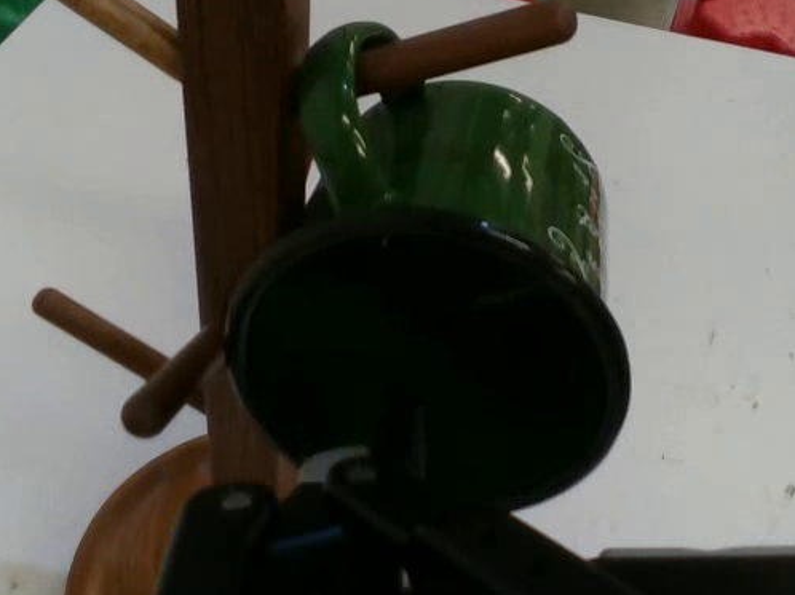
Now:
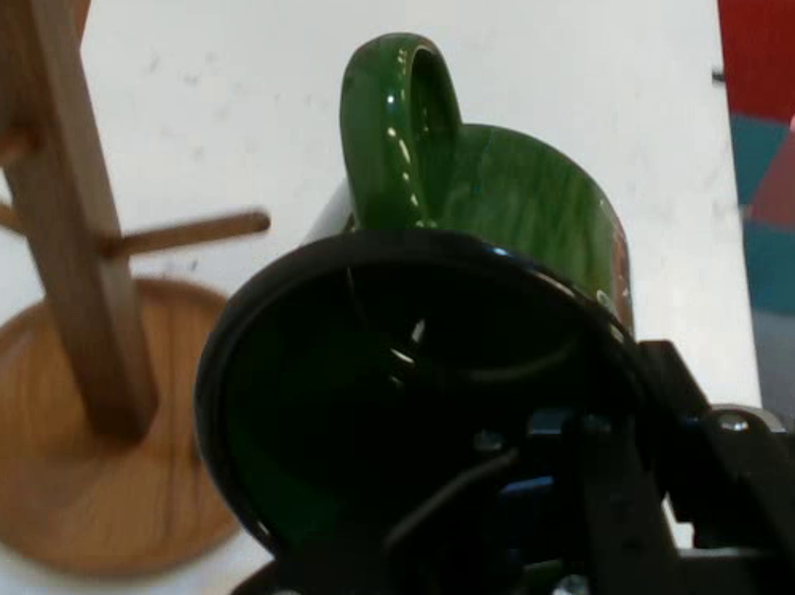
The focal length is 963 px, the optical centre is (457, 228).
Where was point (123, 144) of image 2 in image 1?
hidden
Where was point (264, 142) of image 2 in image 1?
hidden
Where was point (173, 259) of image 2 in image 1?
hidden
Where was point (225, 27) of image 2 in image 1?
hidden
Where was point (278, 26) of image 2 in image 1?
hidden
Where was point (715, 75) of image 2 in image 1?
out of view
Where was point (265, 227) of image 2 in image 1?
hidden
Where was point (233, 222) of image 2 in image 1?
hidden
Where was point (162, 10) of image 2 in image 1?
hidden
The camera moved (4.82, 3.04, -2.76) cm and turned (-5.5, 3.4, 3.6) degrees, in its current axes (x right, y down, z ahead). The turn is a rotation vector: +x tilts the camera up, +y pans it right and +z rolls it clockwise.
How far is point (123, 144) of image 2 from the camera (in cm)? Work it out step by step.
In image 1: hidden, so can't triangulate
Estimated depth ≈ 55.0 cm
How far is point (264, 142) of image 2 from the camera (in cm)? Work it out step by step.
In image 1: hidden, so can't triangulate
Estimated depth ≈ 56.3 cm
